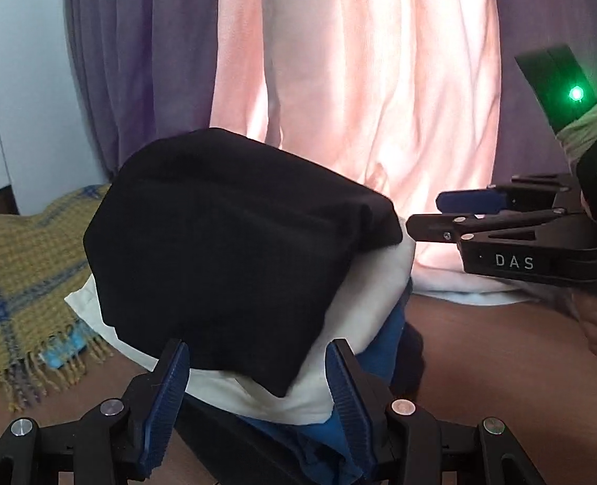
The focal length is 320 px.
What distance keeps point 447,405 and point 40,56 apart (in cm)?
118.6

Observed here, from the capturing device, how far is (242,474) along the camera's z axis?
197 millimetres

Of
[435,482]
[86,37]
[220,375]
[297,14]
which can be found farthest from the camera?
[86,37]

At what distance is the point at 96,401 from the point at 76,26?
0.945 meters

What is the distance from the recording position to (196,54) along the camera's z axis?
1.670 feet

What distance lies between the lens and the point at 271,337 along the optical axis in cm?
14.0

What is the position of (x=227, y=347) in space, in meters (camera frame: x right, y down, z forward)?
(-0.033, 0.050, 0.144)

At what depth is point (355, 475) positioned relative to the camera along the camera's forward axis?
136 millimetres

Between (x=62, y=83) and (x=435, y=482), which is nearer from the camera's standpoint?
(x=435, y=482)

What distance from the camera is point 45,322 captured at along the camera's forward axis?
14.60 inches

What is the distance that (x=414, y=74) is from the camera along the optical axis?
328mm

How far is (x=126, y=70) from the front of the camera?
541 mm

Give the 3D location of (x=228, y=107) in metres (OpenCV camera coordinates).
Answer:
(-0.112, -0.228, 0.497)

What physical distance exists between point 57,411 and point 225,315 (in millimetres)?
316

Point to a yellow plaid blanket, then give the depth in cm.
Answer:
(14, 275), 40.4 cm

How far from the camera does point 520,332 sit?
1.137 feet

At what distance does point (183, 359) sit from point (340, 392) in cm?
5.3

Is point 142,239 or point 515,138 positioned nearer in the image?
point 142,239

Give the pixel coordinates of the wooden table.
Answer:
(540, 423)
